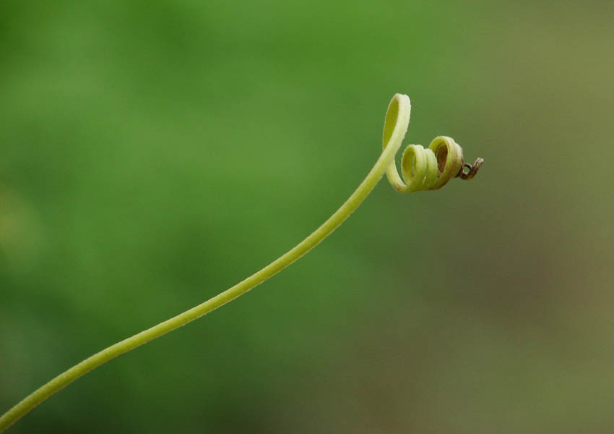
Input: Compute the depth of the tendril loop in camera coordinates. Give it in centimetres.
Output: 13.4
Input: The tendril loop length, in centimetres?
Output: 1.4
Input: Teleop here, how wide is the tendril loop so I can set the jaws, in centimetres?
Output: 0.9
